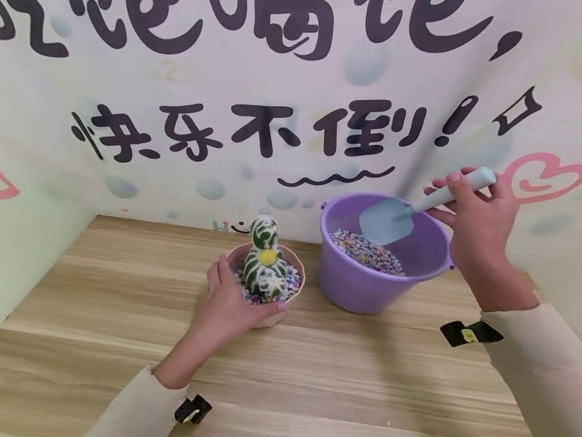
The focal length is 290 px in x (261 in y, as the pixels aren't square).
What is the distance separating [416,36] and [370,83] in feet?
0.227

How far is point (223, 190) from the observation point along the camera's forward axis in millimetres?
566

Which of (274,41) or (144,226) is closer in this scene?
(274,41)

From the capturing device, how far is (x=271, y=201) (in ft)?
1.901

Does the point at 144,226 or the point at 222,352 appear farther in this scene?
the point at 144,226

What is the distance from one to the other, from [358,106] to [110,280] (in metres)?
0.555

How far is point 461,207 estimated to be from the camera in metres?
0.351

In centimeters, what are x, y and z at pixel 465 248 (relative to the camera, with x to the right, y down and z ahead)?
(19.3, 3.6, 34.0)

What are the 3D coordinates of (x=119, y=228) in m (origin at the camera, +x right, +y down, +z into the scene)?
(-0.403, 0.026, 0.647)

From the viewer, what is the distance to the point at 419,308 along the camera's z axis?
58.4cm

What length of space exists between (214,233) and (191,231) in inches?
2.12

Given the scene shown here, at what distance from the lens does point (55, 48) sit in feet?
1.137

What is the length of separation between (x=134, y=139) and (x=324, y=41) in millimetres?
327

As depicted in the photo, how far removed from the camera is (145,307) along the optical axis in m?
0.513

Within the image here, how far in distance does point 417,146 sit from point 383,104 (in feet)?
0.344

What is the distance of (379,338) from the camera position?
522mm

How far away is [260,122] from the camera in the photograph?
0.441 metres

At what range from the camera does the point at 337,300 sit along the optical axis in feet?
1.802

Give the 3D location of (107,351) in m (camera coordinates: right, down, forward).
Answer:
(-0.301, 0.242, 0.451)

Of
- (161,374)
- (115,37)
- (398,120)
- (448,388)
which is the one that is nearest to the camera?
(161,374)

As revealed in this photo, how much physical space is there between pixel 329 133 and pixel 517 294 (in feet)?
1.034

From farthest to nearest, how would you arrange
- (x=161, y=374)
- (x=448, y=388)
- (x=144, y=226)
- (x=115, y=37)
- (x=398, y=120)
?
(x=144, y=226) > (x=448, y=388) > (x=398, y=120) > (x=115, y=37) > (x=161, y=374)

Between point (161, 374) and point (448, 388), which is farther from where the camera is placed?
point (448, 388)
